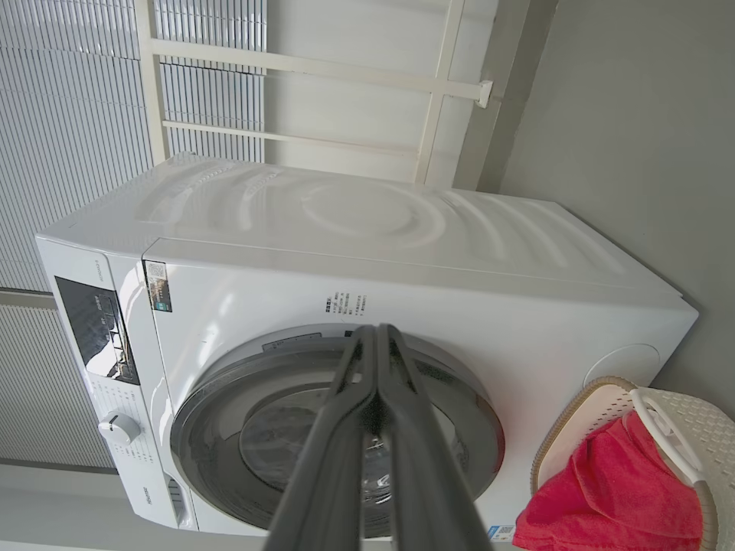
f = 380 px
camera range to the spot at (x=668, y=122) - 585 mm
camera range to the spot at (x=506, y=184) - 1154 mm
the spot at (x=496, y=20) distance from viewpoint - 1168 mm
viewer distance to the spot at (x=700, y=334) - 487 mm
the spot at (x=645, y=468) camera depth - 401 mm
